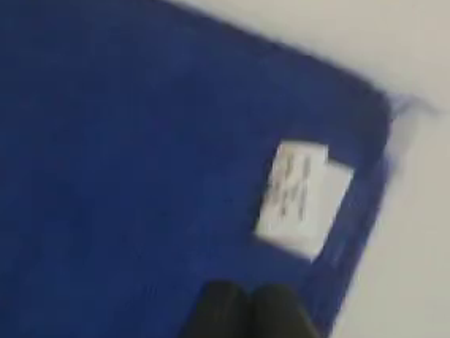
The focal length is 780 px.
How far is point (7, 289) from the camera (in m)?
0.208
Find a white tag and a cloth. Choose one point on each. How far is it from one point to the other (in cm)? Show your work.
White tag: at (305, 194), depth ~ 21.0 cm
Cloth: at (5, 153), depth ~ 21.7 cm
Difference in the image plane ~ 8.3 cm
Depth difference = 21.7 - 21.0 = 0.7 cm
Distance = sqrt(difference in the image plane**2 + depth difference**2) = sqrt(8.3**2 + 0.7**2) = 8.3 cm
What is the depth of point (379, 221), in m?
0.207
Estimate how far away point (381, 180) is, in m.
0.209
